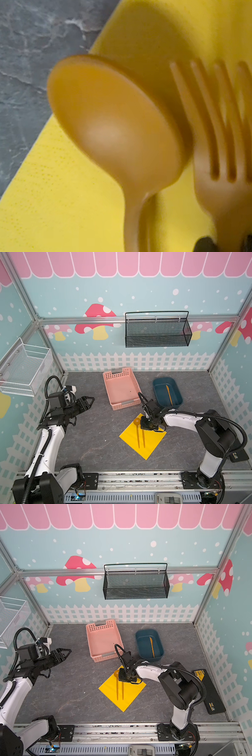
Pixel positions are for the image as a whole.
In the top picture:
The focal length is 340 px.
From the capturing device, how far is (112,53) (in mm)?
104

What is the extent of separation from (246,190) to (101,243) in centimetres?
7.0

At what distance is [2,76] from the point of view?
144 mm

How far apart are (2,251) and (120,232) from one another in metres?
0.081

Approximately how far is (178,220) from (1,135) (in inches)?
3.29

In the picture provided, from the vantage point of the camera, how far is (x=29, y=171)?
154mm

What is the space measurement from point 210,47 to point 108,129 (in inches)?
1.40

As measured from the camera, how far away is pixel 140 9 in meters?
0.092

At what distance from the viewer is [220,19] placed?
0.256 feet

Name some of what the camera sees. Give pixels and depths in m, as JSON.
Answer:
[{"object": "spoon", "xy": [117, 125], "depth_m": 0.096}, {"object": "fork", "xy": [228, 146], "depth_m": 0.084}]

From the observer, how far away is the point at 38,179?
151 millimetres

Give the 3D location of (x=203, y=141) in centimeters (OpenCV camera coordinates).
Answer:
(2.0, 0.4, 8.5)

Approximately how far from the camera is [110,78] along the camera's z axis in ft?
0.292

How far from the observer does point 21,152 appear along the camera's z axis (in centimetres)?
15.3

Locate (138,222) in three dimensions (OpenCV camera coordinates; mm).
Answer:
(5, 27, 113)
